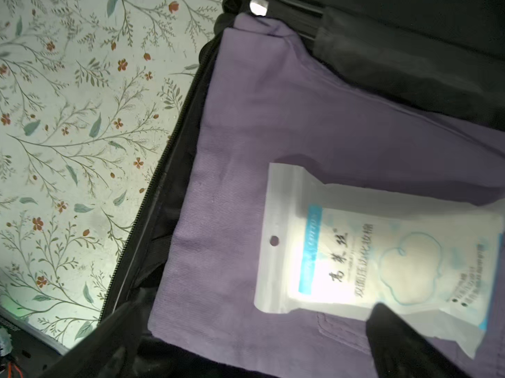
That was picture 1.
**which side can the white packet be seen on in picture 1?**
right

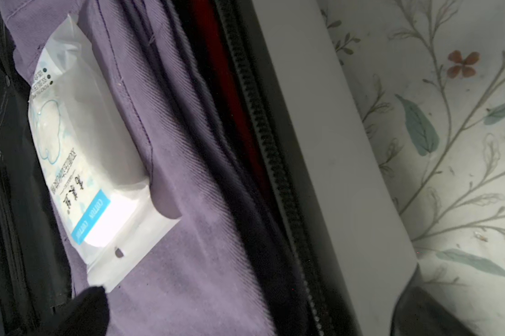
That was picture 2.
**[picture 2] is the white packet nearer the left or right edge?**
left

